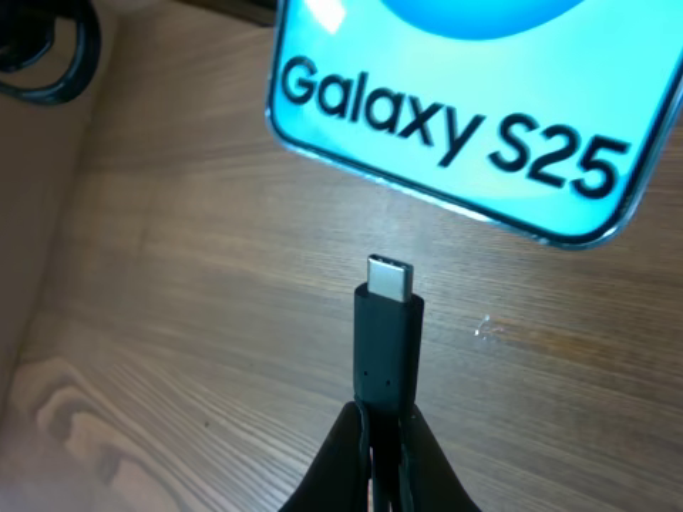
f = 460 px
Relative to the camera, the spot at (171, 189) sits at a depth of 24.2 inches.
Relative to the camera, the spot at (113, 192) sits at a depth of 27.9 inches.
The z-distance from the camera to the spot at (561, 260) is 11.8 inches.
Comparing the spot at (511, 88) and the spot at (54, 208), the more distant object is the spot at (54, 208).
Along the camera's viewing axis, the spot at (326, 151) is 3.5 inches out.
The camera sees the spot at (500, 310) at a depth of 12.5 inches.
